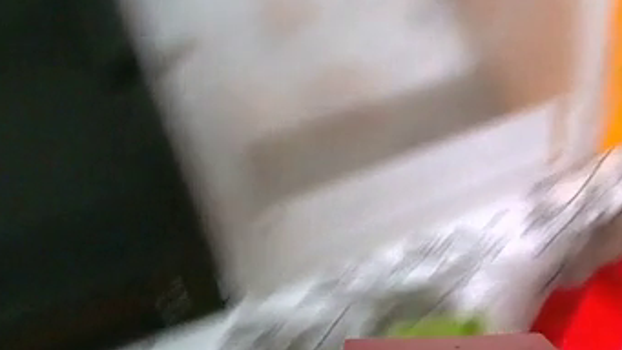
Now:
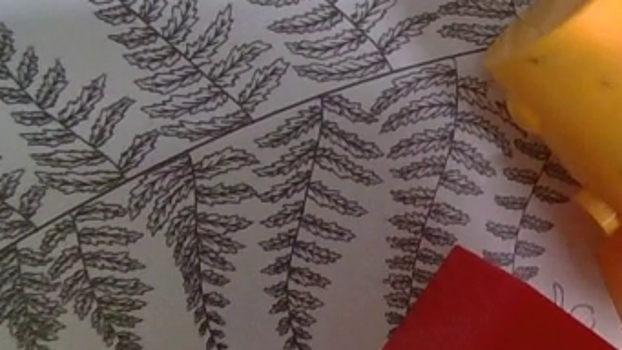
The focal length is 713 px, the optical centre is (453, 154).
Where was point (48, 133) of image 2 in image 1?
out of view
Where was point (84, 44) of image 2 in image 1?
out of view
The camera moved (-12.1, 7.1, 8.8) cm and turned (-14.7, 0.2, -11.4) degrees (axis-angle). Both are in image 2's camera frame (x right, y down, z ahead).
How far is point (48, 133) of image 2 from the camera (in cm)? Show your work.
In image 1: out of view, so can't triangulate
Estimated depth ≈ 10.8 cm
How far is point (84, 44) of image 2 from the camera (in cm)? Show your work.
In image 1: out of view, so can't triangulate
Estimated depth ≈ 10.8 cm
